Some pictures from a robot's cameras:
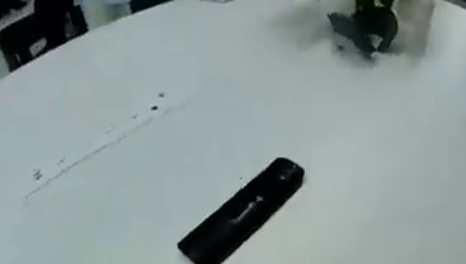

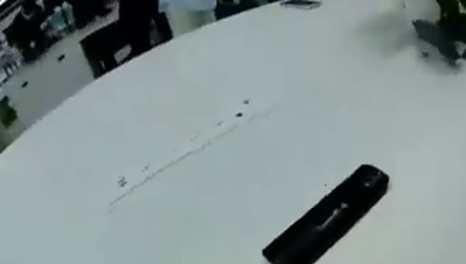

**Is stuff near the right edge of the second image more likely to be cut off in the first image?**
no

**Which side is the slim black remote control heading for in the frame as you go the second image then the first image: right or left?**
left

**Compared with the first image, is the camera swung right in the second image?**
no

